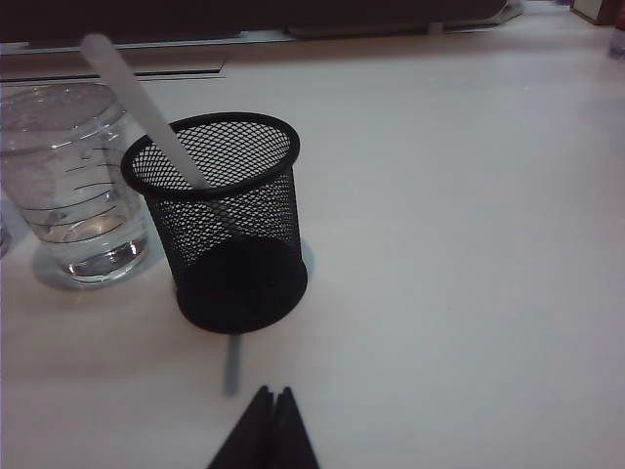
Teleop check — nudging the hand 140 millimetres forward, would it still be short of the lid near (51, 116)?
yes
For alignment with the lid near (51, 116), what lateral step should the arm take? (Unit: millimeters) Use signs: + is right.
-141
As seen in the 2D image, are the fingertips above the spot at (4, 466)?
yes
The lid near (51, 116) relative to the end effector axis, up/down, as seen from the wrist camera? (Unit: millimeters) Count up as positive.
+8
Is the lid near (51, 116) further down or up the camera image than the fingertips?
up
